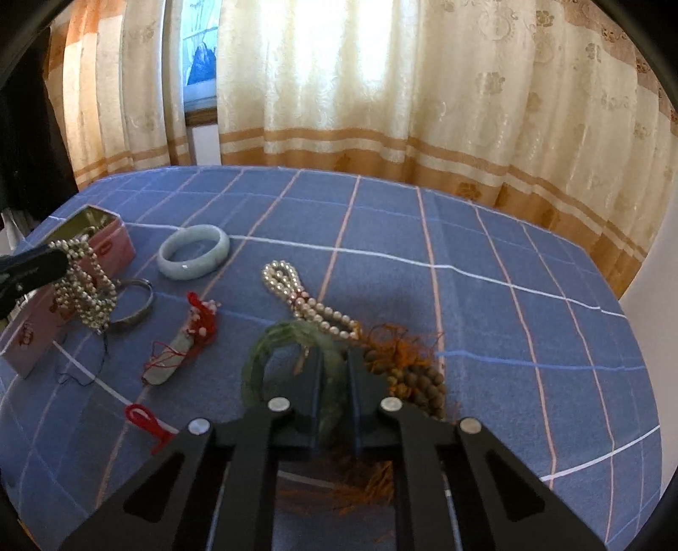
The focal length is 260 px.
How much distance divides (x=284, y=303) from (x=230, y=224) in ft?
0.437

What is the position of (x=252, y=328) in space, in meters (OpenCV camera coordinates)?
(-0.053, 0.026, 0.169)

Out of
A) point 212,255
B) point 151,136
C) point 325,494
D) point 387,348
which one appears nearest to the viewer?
point 325,494

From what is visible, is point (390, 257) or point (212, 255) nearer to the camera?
point (212, 255)

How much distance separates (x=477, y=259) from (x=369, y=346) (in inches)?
7.12

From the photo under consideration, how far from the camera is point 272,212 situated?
280 millimetres

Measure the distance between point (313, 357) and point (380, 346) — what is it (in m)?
0.046

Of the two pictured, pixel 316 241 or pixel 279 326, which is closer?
pixel 279 326

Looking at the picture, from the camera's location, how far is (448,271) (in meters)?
0.223

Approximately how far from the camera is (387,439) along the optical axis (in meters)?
0.067

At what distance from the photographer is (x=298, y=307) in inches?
7.00

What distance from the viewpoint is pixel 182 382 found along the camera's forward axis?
5.28 inches

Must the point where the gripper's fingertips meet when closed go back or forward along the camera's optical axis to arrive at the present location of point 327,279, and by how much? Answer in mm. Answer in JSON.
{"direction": "forward", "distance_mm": 77}

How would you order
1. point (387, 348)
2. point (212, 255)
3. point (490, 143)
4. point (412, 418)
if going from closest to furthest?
point (412, 418) < point (387, 348) < point (212, 255) < point (490, 143)

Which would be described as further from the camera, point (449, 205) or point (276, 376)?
point (449, 205)

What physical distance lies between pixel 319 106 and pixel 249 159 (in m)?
0.285

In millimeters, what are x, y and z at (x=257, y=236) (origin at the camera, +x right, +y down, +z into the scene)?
(-73, -53, 247)

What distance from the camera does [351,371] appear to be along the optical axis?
99 millimetres

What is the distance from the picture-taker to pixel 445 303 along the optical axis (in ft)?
0.637

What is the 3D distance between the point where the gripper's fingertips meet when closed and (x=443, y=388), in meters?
0.067

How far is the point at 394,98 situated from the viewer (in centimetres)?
51.0

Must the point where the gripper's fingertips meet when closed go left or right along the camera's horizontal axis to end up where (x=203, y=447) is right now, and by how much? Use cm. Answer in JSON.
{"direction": "left", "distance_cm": 3.7}

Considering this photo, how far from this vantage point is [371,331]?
164 mm

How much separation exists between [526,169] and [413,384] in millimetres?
823

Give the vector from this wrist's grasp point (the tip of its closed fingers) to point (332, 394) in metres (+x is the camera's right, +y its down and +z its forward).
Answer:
(0.000, 0.010, -0.020)

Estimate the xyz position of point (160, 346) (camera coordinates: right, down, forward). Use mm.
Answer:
(-118, 40, 150)

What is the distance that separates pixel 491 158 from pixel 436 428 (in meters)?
0.720
